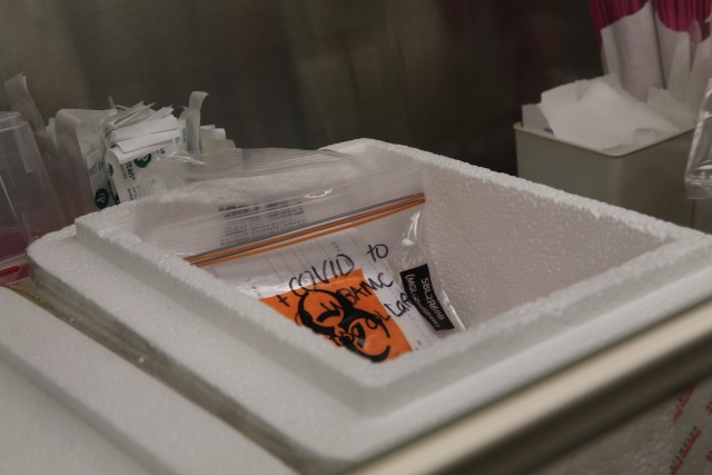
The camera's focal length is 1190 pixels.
How far is the small black label located at (425, 297) from me, looking through this camera? Use a full sentence.
Answer: From where the picture was taken, the small black label located at (425, 297) is about 711 millimetres away.
I'd like to know the distance between the tissue sticking out of box located at (606, 115) and the small black label located at (425, 297). Use a full sentence.
Answer: From the tissue sticking out of box located at (606, 115) to the small black label located at (425, 297) it is 268 millimetres.
depth from camera for the tissue sticking out of box located at (606, 115)
Use a full sentence.
Answer: From the viewpoint of this photo, the tissue sticking out of box located at (606, 115) is 895 millimetres away.
